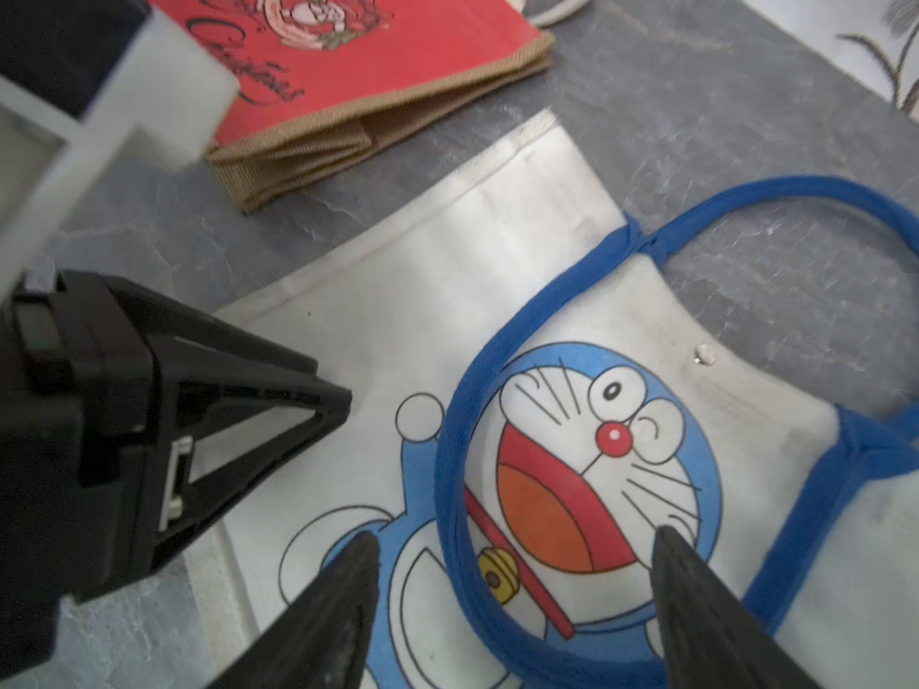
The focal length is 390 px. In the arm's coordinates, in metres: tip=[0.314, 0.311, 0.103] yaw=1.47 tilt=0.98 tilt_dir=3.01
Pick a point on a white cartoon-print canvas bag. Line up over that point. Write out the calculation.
White cartoon-print canvas bag: pixel (425, 309)
Spot straight below the gripper: (500, 563)
Error right in the image ≈ -0.044 m
Error up in the image ≈ 0.112 m
Image right, in the arm's axes = (cos(yaw), sin(yaw)) = (cos(1.47), sin(1.47)) = (0.101, 0.995)
Image up, in the arm's axes = (-sin(yaw), cos(yaw)) = (-0.995, 0.101)
Move = error right * image right + error up * image up = -0.044 * (0.101, 0.995) + 0.112 * (-0.995, 0.101) = (-0.116, -0.032) m
Goal = tip + move = (0.314, 0.311) + (-0.116, -0.032) = (0.198, 0.279) m
Length of the move = sqrt((-0.116)^2 + (-0.032)^2) = 0.120 m
Already lined up (within 0.02 m)? 0.120 >= 0.02, so no
